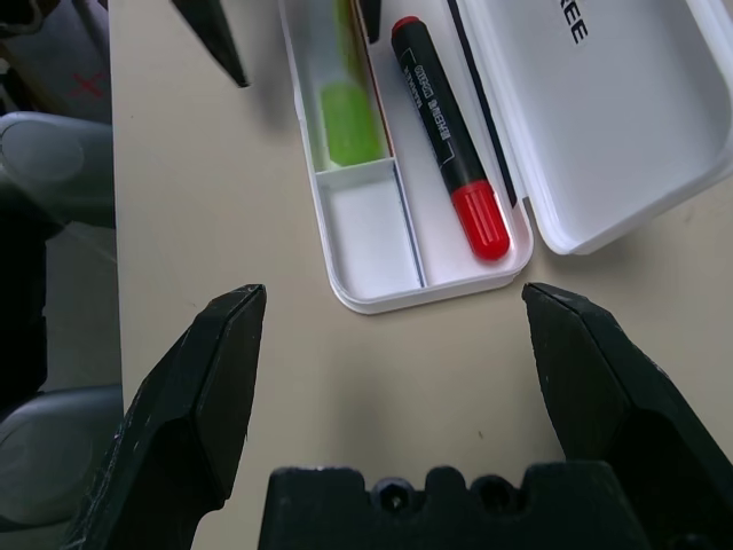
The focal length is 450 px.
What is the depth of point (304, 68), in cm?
22.6
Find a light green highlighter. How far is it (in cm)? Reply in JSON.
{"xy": [349, 117], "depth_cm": 20.8}
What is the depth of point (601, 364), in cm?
8.3
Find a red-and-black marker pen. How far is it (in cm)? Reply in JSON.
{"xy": [464, 177], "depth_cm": 19.3}
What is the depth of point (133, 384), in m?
0.191
